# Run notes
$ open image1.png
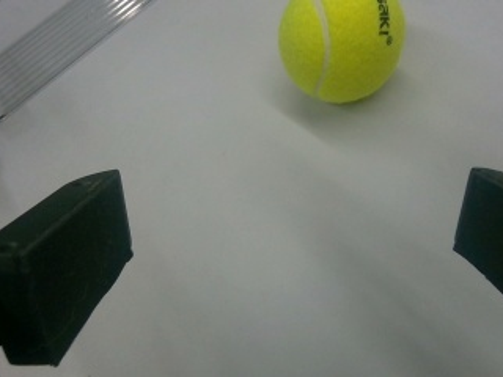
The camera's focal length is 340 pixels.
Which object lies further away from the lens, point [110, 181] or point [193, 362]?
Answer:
Point [193, 362].
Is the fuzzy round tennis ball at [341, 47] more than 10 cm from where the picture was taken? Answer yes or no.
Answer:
Yes.
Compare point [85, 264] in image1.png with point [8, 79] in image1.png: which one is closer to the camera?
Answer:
Point [85, 264] in image1.png.
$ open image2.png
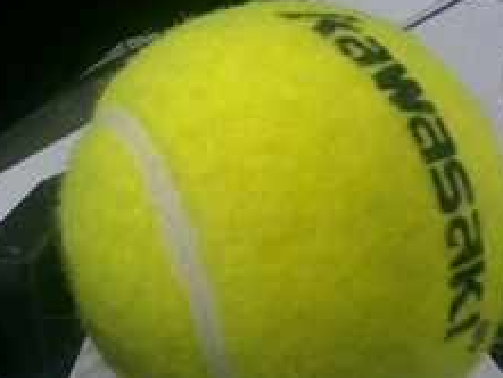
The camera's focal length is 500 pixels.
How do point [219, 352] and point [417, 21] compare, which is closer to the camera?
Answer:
Point [219, 352].
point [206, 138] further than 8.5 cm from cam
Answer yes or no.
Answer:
No.
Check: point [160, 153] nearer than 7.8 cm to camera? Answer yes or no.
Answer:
Yes.
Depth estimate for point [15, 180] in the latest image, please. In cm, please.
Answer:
29.2 cm.
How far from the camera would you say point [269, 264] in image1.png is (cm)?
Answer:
17.3 cm.
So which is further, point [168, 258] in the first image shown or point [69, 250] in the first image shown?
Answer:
Point [168, 258] in the first image shown.
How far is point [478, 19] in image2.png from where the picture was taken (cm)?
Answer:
19.1 cm.
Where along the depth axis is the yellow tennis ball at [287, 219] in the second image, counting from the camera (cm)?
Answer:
4.3 cm.
